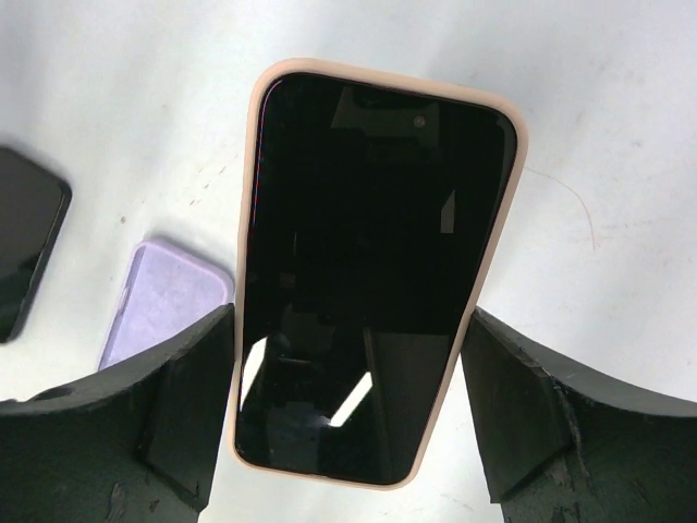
I'd like to know the distance between the lilac case at pixel (172,288) and the cream phone case at pixel (330,70). A rough figure will do.

24 cm.

Say the depth of the lilac case at pixel (172,288). A rough figure will do.

31 cm.

the depth at the black phone at pixel (381,180)? A rough figure will do.

12 cm.

Hey, how wide's the black phone at pixel (381,180)? A rough figure will do.

7 cm.

